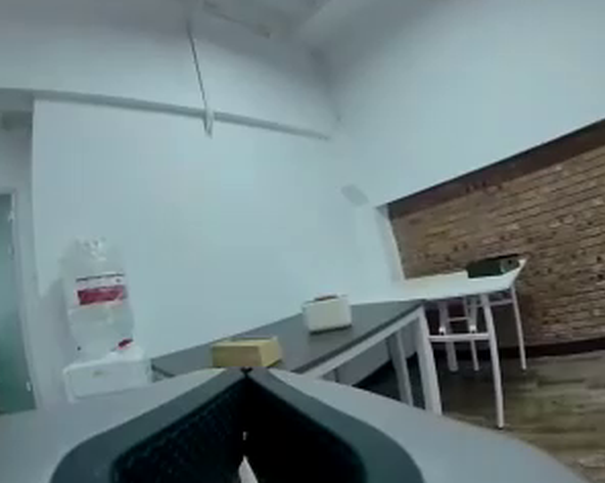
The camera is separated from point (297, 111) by 2.2 metres.
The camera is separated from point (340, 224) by 2.3 metres.
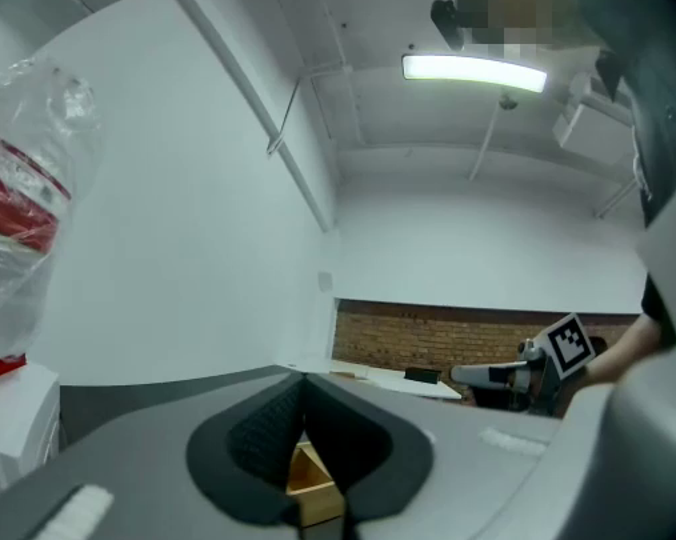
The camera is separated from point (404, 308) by 1.9 metres.
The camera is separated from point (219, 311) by 0.7 metres.
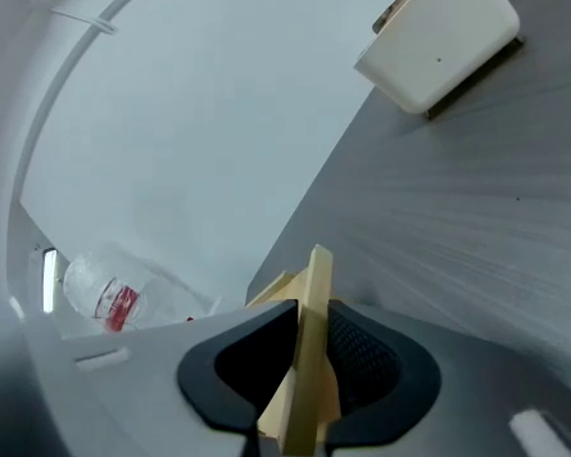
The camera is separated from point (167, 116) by 0.6 metres.
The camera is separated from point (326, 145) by 0.7 metres.
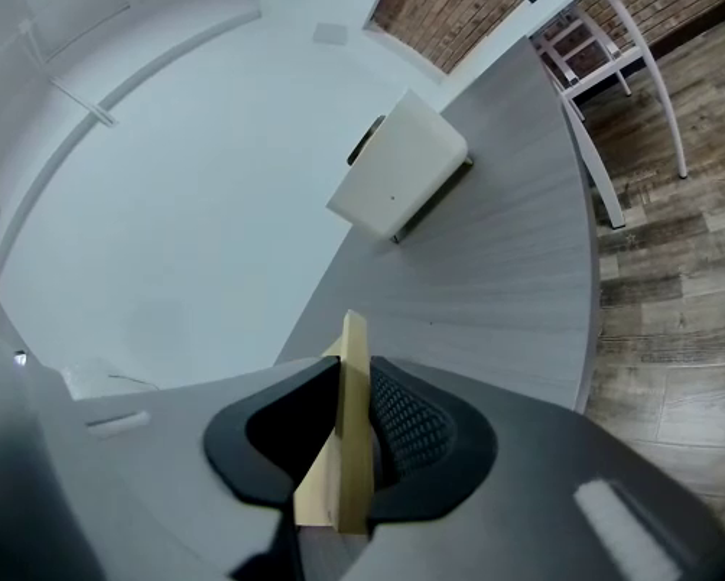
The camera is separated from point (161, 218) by 0.6 metres.
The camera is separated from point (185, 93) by 0.5 metres.
